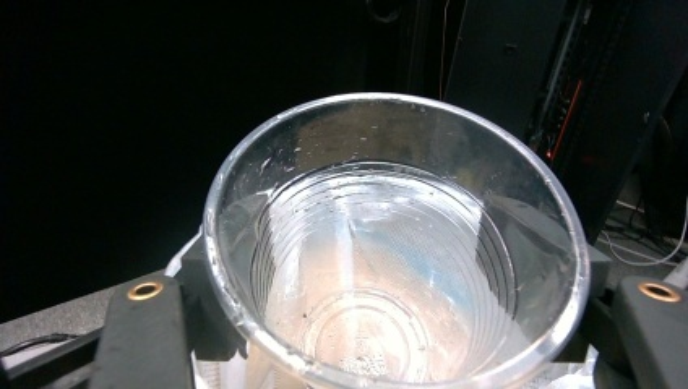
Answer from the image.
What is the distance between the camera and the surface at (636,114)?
The distance from the camera to the surface at (636,114) comes out to 1.33 metres.
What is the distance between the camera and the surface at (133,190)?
The distance from the camera to the surface at (133,190) comes out to 0.71 metres.
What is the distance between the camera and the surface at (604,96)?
The distance from the camera to the surface at (604,96) comes out to 1.56 metres.
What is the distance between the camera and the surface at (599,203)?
The distance from the camera to the surface at (599,203) comes out to 1.51 metres.
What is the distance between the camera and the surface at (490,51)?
The distance from the camera to the surface at (490,51) comes out to 1.40 metres.
